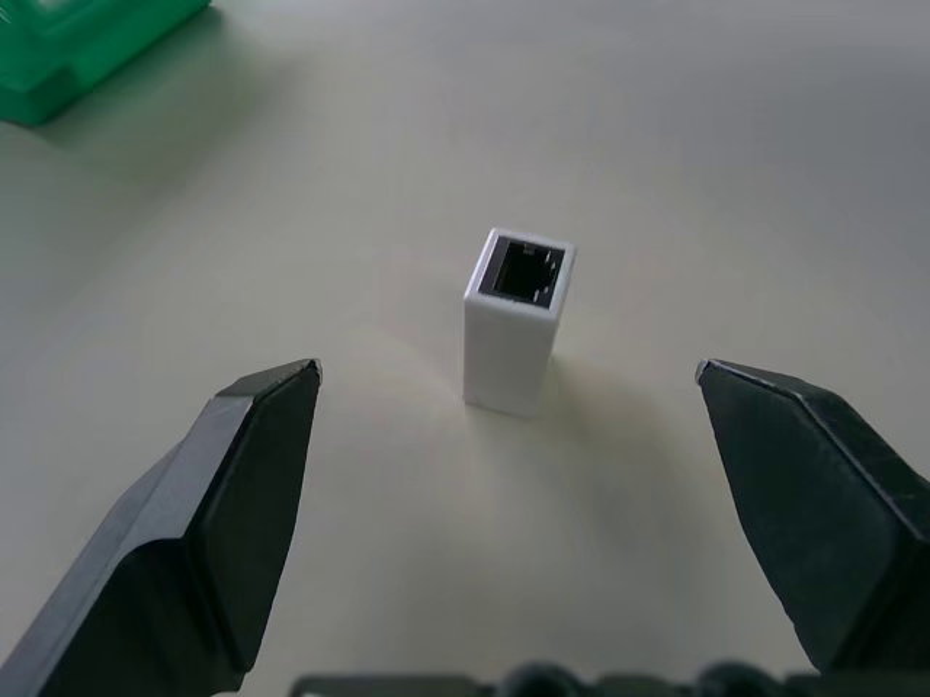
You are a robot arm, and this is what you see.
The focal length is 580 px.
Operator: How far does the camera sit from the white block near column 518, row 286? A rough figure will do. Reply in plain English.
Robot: Approximately 11 cm.
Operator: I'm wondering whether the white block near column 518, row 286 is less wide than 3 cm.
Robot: yep
